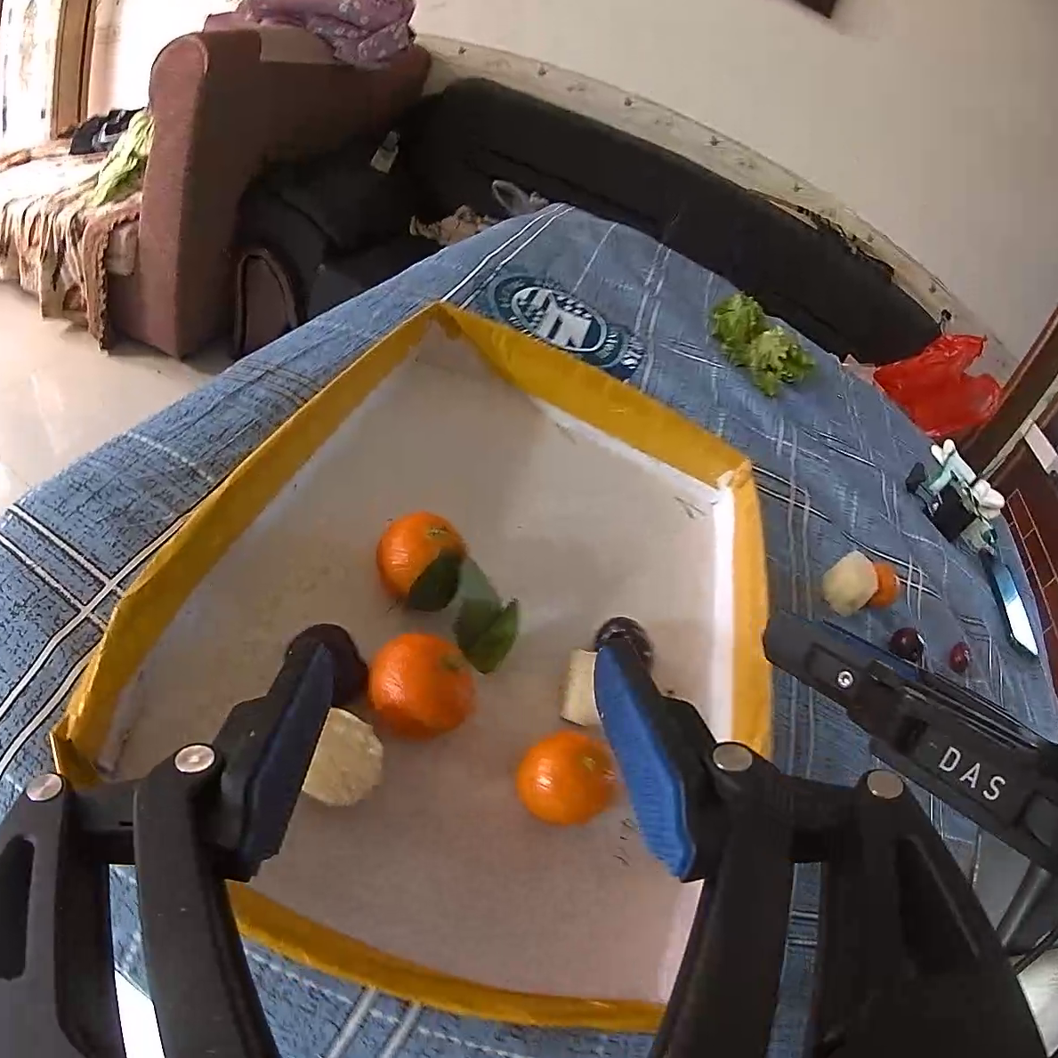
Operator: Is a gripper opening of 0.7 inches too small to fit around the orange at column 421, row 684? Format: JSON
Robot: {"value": true}
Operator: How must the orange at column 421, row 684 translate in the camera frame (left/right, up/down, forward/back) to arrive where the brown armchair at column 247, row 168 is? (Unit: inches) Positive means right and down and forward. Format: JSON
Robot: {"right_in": -20.2, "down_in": -34.4, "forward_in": 35.5}
